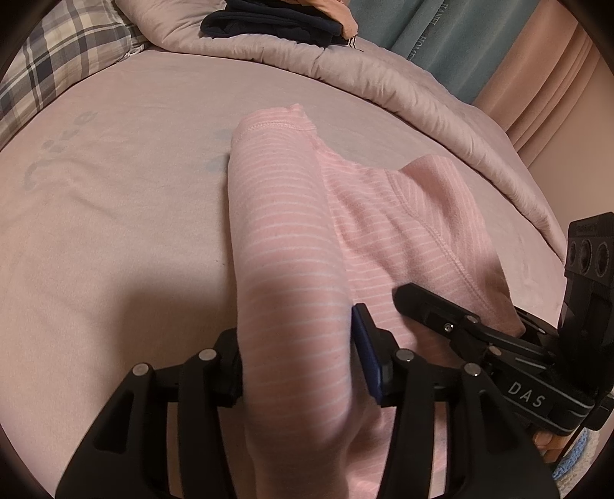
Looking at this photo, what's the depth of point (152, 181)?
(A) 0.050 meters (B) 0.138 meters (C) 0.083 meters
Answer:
B
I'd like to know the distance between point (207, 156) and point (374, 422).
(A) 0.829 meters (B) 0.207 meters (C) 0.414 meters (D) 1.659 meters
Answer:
B
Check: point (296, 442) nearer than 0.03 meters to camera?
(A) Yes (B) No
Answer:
B
